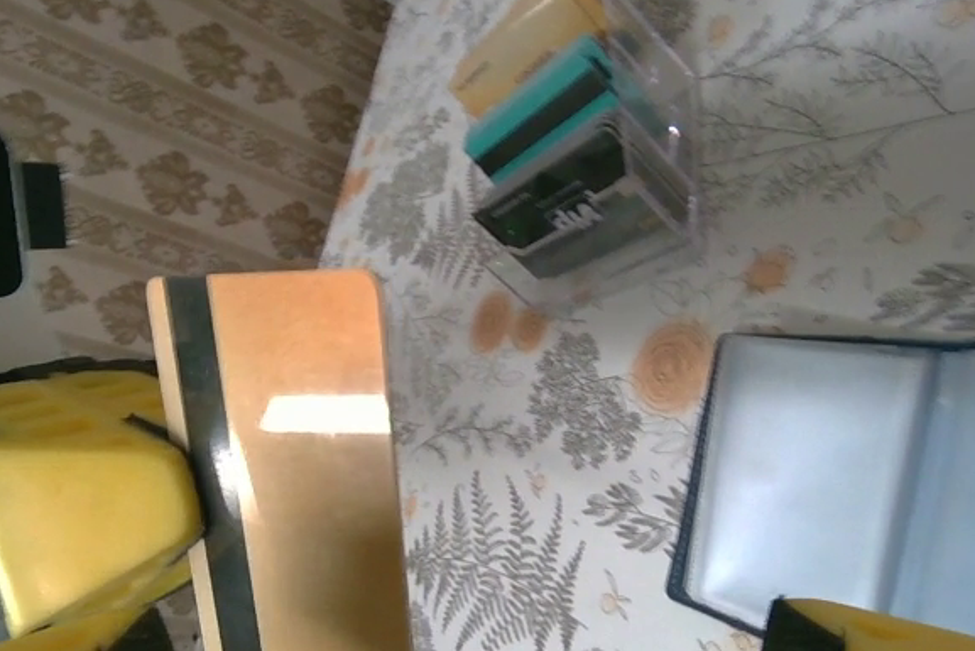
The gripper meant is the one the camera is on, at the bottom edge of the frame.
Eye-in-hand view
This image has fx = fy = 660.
**Question:** How far does the thin tan dark-striped plastic card at [313, 519] sit from the gripper fingertips?
**Answer:** Distance from the fingertips to the thin tan dark-striped plastic card at [313, 519]: 28 millimetres.

